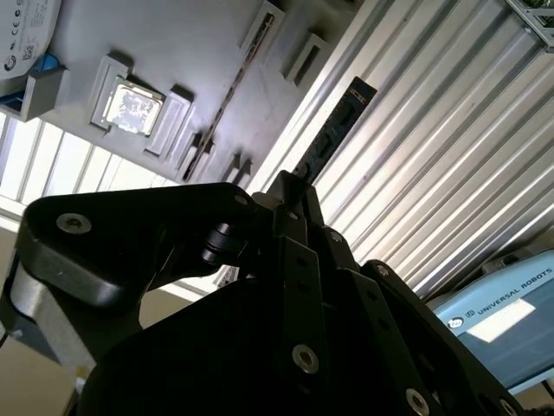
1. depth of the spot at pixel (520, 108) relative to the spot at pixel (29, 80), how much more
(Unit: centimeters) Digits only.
6.9
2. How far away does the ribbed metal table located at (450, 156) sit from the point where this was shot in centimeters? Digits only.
30.1
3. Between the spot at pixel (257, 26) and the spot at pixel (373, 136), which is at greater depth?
spot at pixel (373, 136)
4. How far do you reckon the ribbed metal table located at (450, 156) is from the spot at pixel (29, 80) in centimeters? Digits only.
32.3
